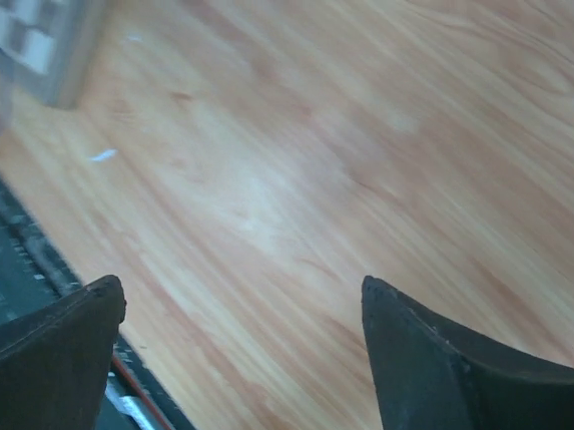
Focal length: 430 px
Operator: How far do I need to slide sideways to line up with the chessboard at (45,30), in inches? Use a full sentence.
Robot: I need to move sideways to line up with the chessboard at (45,30), and the move is 7.2 in to the left.
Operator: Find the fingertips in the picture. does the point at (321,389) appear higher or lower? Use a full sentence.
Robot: The point at (321,389) is lower in the picture.
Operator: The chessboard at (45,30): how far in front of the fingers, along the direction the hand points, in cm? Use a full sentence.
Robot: The remaining forward travel before the fingers are even with the chessboard at (45,30) is 30.3 cm.
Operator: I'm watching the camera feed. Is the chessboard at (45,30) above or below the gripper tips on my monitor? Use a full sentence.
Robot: In the image, the chessboard at (45,30) is above the gripper tips.
